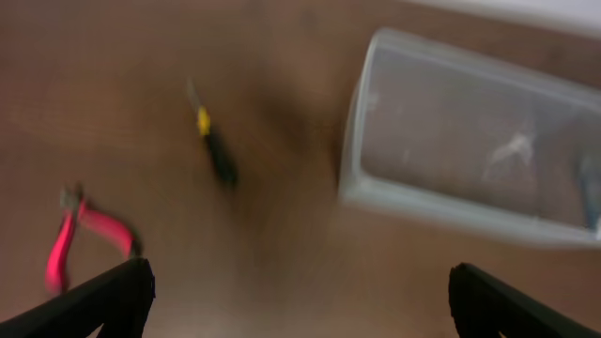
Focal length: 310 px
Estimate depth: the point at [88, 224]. About 31.8 centimeters.
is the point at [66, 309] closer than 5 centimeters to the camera No.
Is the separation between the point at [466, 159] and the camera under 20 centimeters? No.
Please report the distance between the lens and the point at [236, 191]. About 35.7 centimeters.
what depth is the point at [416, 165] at About 40.9 centimeters.
